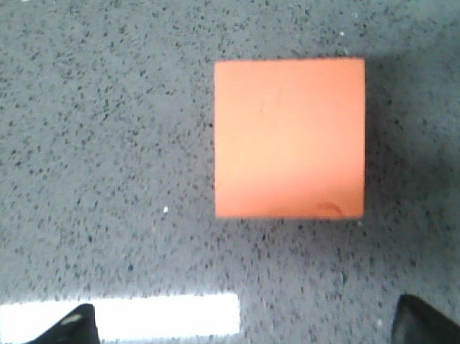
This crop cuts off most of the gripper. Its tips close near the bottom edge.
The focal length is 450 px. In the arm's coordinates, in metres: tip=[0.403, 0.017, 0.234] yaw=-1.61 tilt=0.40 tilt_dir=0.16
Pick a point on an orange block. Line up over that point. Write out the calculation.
Orange block: at (289, 115)
Going straight down, the gripper lands at: (274, 276)
Gap right in the picture ≈ 0.010 m
Gap up in the picture ≈ 0.071 m
Picture right, in the arm's axes = (cos(yaw), sin(yaw)) = (cos(-1.61), sin(-1.61)) = (-0.039, -0.999)
Picture up, in the arm's axes = (-sin(yaw), cos(yaw)) = (0.999, -0.039)
Move = gap right · picture right + gap up · picture up = 0.010 · (-0.039, -0.999) + 0.071 · (0.999, -0.039) = (0.071, -0.013) m
New position = tip + move = (0.403, 0.017) + (0.071, -0.013) = (0.474, 0.004) m
Length of the move = √(0.071² + (-0.013)²) = 0.072 m
Lined up before the move (within 0.02 m)? 0.072 ≥ 0.02, so no
